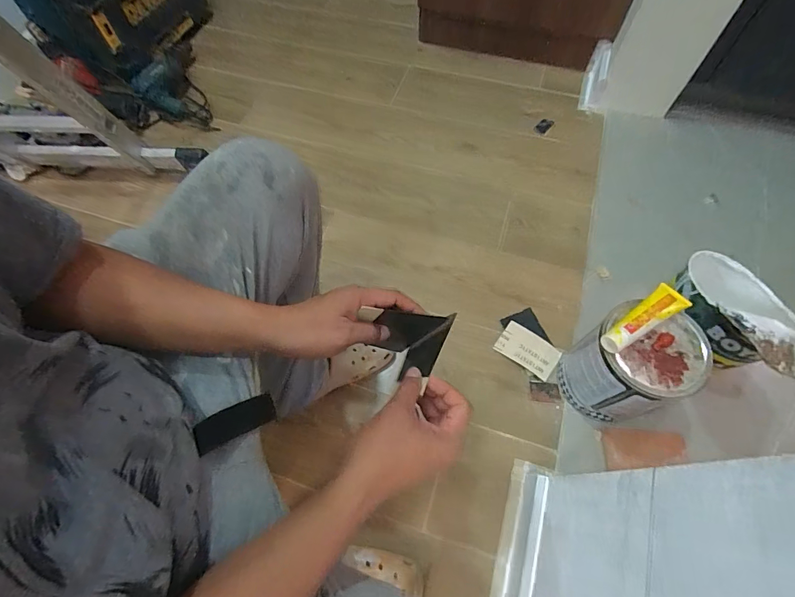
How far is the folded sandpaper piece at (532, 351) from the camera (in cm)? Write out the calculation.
Opposite edges: (501, 333), (555, 368)
Physical span: about 13.4 cm
Span in pixels = sqrt((555 - 501)^2 + (368 - 333)^2) = 64 px
Focal length: about 390 px
Depth = focal length * physical span / span in pixels = 390 * 13.4 / 64 = 81.7 cm
